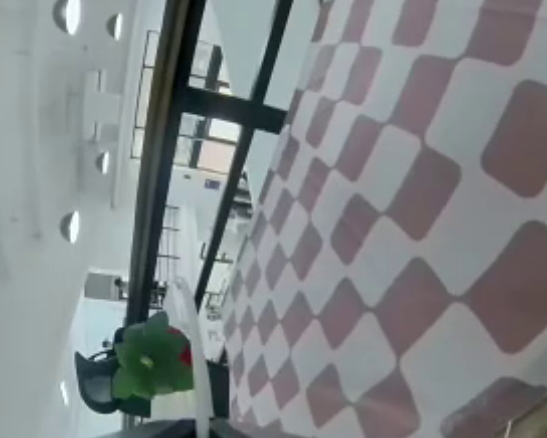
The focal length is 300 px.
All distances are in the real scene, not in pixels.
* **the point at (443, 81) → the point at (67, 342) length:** 619.1 cm
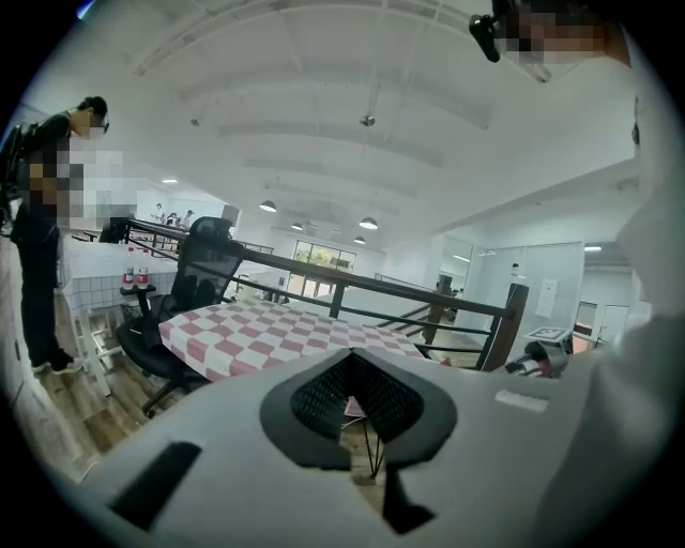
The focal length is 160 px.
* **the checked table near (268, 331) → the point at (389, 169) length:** 434.5 cm
